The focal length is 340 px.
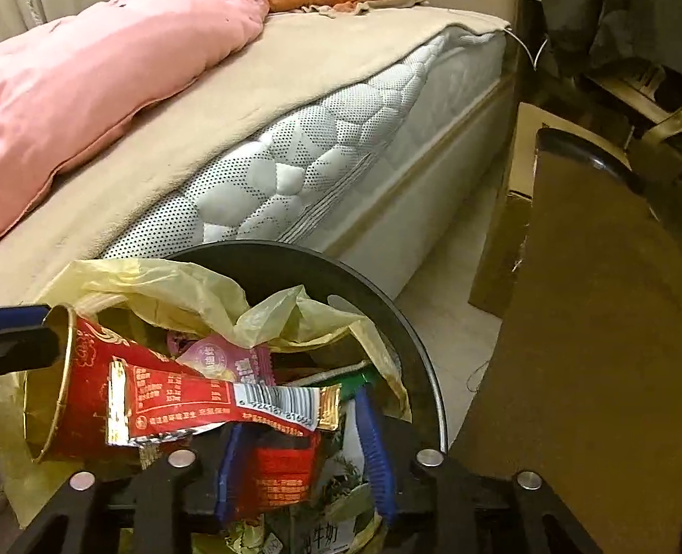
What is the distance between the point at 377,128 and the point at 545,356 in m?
0.256

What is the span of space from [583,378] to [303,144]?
9.54 inches

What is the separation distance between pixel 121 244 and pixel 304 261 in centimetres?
11.7

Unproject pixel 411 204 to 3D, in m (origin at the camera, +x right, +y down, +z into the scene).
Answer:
(0.121, -0.124, 0.561)

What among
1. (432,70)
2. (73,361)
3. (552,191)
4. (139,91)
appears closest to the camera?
(73,361)

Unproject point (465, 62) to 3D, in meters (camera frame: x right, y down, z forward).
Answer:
(0.237, -0.394, 0.505)

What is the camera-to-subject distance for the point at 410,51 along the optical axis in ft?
1.154

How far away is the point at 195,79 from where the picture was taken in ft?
1.161

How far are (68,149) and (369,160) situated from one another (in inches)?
11.29

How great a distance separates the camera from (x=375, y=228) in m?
0.480

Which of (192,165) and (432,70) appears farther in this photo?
(432,70)

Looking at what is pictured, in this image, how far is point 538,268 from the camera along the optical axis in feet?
0.520

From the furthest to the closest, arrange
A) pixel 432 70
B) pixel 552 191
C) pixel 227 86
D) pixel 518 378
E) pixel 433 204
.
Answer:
pixel 433 204 > pixel 432 70 > pixel 227 86 > pixel 552 191 > pixel 518 378

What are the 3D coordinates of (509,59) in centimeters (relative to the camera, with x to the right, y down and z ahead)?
(51.0, -64.9, 76.5)

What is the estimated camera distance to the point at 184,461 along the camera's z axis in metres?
0.066

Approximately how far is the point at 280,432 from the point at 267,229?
17.7 cm

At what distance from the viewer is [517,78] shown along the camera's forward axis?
91.9 centimetres

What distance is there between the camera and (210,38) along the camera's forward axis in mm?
341

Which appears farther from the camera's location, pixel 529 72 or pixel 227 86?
pixel 529 72

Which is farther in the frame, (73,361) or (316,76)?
(316,76)

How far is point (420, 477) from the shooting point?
0.225 ft

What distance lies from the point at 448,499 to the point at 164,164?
255 mm

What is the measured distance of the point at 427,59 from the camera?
351 mm
